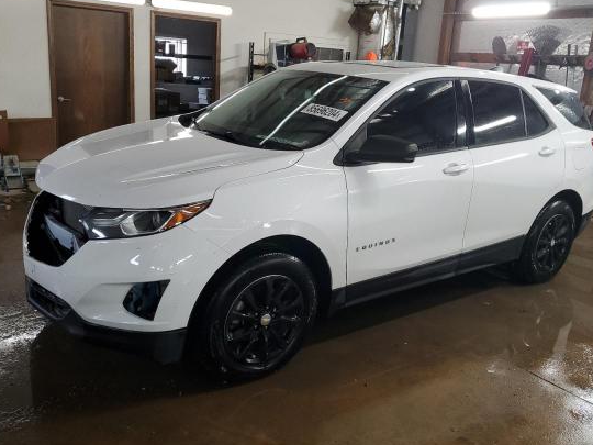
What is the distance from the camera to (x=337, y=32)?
916 centimetres

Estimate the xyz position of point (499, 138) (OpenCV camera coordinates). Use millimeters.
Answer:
(1279, -527, 3493)

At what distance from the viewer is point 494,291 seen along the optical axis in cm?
412

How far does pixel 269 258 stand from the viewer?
100 inches

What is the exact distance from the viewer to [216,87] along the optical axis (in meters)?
8.27

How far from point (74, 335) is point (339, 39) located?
25.8 feet

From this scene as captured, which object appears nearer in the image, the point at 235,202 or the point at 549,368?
the point at 235,202

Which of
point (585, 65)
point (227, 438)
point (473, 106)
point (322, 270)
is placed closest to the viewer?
point (227, 438)

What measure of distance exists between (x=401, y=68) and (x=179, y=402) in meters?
2.24

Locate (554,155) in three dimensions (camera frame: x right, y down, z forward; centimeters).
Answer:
(177, -46, 381)

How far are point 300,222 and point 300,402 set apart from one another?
85 cm

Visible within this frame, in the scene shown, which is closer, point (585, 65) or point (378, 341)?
point (378, 341)

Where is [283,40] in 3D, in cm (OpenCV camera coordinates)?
(-19, -282, 856)

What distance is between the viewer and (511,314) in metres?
3.76

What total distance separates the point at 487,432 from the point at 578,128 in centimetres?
258

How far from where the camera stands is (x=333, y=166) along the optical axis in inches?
106

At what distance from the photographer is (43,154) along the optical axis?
6906 millimetres

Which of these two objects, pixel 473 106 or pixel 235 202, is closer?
pixel 235 202

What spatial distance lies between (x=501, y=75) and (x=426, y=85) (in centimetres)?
78

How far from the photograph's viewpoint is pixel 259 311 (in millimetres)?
2630

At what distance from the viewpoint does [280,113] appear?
3.07 meters

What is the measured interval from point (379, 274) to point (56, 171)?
1706 millimetres

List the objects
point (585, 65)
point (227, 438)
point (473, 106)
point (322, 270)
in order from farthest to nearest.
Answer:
point (585, 65), point (473, 106), point (322, 270), point (227, 438)
